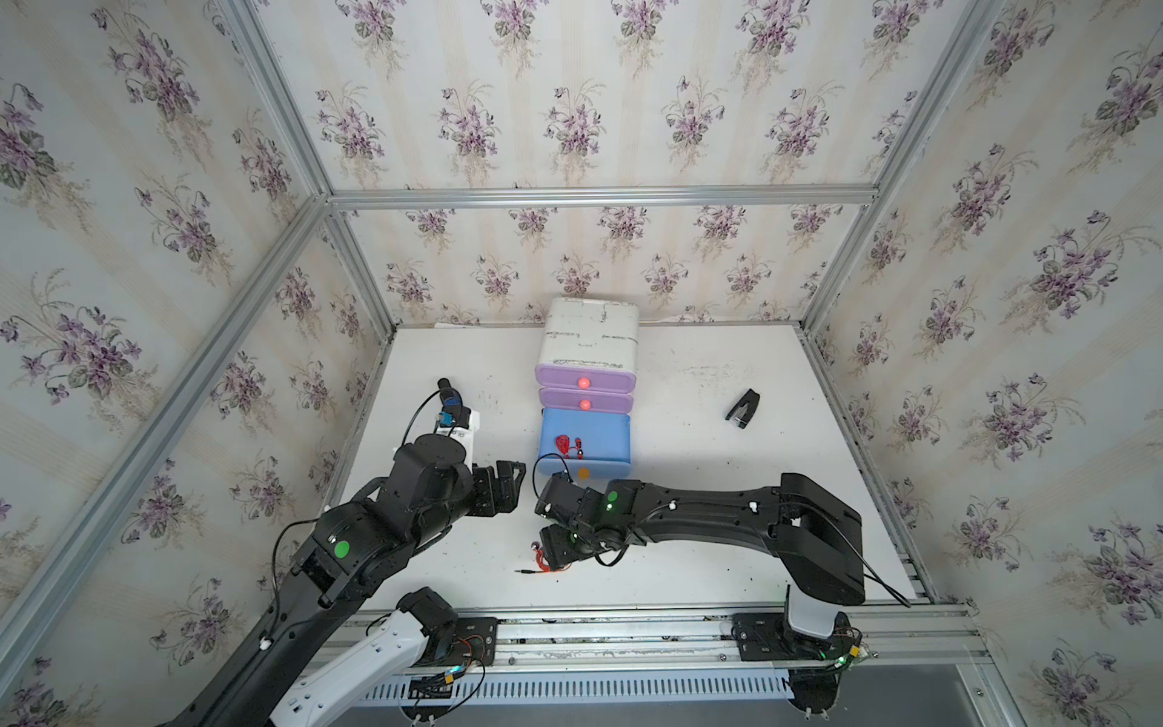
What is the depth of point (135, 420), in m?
0.570
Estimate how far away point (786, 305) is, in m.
1.244
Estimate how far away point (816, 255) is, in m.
1.102
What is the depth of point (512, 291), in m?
1.190
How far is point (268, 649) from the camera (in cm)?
39.1
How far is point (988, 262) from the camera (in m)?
0.746
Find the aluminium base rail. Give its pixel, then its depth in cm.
(911, 638), 76.5 cm
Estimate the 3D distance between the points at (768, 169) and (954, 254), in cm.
38.4
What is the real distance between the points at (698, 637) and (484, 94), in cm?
105.7
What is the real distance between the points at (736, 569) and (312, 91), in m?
1.186
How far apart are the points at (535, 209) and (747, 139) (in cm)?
47.3
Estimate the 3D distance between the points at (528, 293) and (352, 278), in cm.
43.5
